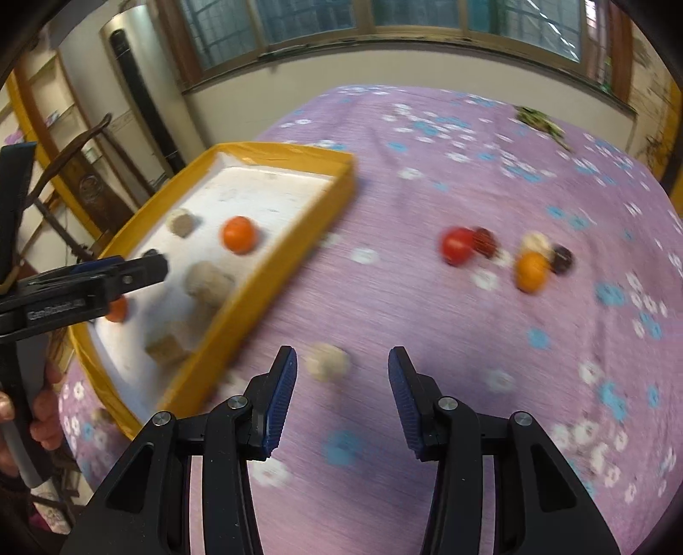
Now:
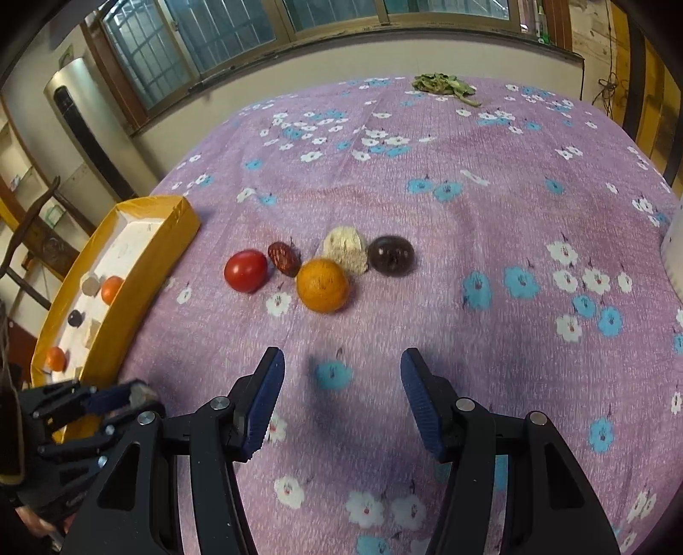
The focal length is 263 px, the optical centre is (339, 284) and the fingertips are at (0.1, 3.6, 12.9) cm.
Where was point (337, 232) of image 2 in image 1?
[536, 234]
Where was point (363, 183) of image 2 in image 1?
[519, 197]
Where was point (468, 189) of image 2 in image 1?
[589, 225]
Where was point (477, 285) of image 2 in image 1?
[607, 291]
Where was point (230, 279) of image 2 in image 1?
[447, 250]
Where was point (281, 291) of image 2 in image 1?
[485, 270]
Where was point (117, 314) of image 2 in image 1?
[278, 260]
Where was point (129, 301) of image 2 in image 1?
[289, 249]
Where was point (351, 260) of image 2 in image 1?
[549, 257]
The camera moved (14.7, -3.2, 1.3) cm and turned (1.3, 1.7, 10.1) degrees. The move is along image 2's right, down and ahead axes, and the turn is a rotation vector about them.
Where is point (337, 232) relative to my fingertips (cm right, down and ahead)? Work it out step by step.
Match in image 1: (536, 234)
Lens distortion: too large to triangulate
Depth ≈ 15.6 cm
Right of the camera = (x - centre x) · depth / focal length = (337 - 339) · 15.6 / 263 = -0.1 cm
Down from the camera = (y - centre y) · depth / focal length = (232 - 284) · 15.6 / 263 = -3.1 cm
Offset = (right, down, depth) - fingertips = (-0.1, -3.1, 15.6) - (0.1, 3.6, 12.9) = (-0.2, -6.7, 2.7) cm
Would closing now pinch that exact spot? no
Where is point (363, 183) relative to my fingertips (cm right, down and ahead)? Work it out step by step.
Match in image 1: (519, 197)
Lens distortion: too large to triangulate
Depth ≈ 21.8 cm
Right of the camera ≈ 2.1 cm
Down from the camera ≈ -8.9 cm
Offset = (right, down, depth) - fingertips = (2.1, -8.9, 21.8) - (0.1, 3.6, 12.9) = (2.0, -12.5, 8.9) cm
Would closing now pinch that exact spot? no
